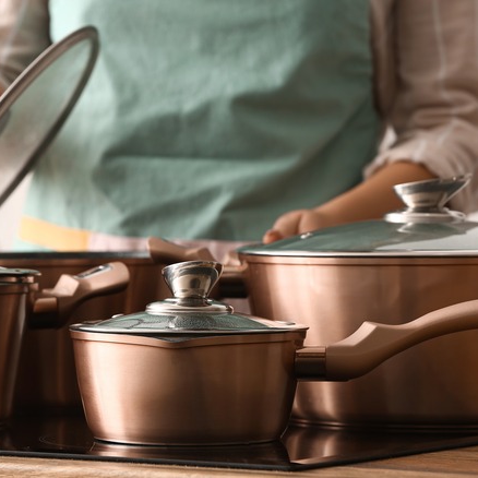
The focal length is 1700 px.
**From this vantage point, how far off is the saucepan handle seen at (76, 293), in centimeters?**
The depth is 137 centimeters.

